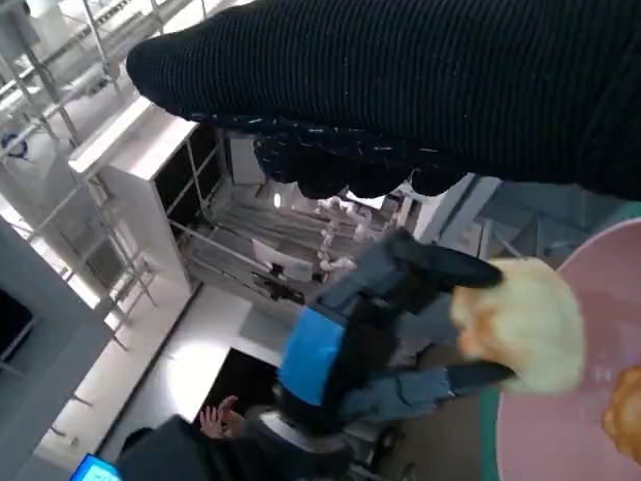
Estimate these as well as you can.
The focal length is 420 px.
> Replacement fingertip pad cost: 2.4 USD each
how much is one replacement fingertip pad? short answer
2.4 USD
> How far away does the bread roll @ (520, 322) sit from the point where this was shot in cm? Just the number.
18.3
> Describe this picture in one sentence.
A dark robotic hand with a blue band holds a pale bread-like item beside a pink dish, with a ribbed black finger up close and a white-walled room with metal railings behind.
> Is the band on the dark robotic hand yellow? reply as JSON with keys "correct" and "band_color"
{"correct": false, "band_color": "blue"}
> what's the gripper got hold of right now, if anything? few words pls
a pale, bread-like piece
